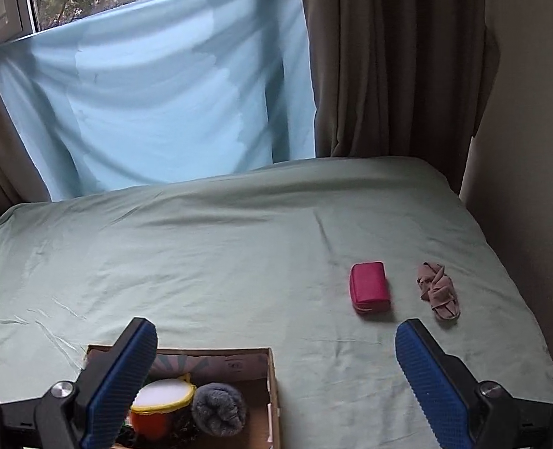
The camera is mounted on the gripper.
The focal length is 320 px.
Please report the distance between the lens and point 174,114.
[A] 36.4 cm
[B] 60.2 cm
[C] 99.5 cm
C
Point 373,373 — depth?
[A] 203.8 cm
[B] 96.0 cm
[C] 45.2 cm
C
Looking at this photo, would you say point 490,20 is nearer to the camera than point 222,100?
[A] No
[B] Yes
B
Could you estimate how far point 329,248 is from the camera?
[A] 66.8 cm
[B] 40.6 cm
A
